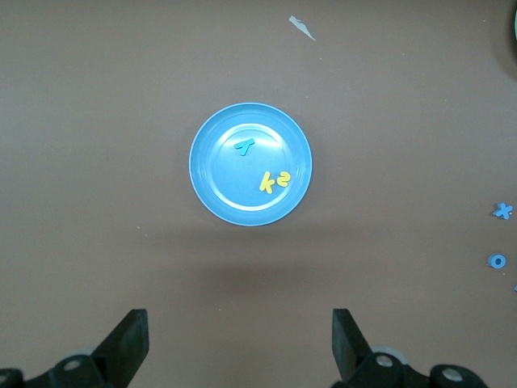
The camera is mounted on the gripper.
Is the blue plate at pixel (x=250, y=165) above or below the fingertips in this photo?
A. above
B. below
A. above
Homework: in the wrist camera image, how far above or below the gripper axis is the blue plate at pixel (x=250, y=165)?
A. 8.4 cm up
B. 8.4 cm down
A. 8.4 cm up
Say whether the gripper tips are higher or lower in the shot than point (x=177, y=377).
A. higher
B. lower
A. higher
